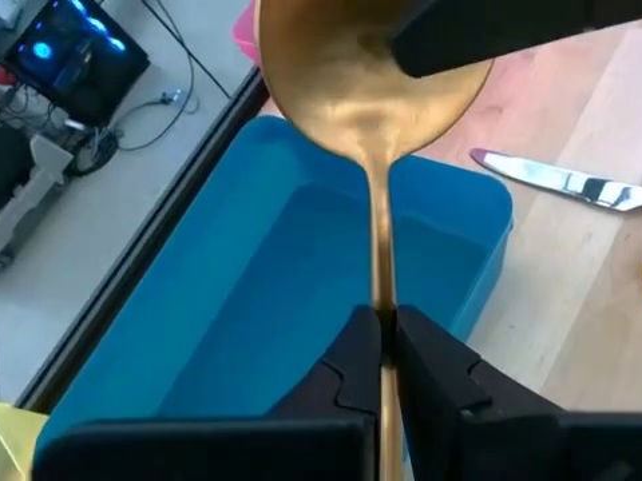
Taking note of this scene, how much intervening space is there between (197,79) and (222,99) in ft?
0.825

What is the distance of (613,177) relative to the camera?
9.56 inches

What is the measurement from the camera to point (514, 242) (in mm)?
253

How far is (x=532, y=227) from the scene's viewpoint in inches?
9.90

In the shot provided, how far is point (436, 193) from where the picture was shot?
9.58 inches

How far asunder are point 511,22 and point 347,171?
216 mm

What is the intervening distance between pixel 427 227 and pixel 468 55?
200 millimetres

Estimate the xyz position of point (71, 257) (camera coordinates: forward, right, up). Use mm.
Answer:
(1882, -1061, -72)

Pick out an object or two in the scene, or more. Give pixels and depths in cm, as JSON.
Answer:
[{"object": "blue tray", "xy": [244, 294], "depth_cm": 32.0}, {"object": "wooden spoon", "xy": [372, 161], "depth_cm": 10.3}]

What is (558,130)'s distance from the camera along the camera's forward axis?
0.883ft

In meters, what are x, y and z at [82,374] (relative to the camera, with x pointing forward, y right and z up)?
(0.263, -0.143, -0.081)

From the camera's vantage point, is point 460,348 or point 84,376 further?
point 84,376

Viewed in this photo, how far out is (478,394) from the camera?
0.061m

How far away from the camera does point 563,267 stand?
0.234m

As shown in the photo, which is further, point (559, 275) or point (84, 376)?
point (84, 376)

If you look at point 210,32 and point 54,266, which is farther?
point 210,32

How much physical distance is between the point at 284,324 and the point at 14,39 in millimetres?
2243

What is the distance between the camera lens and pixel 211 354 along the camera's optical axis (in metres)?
0.309
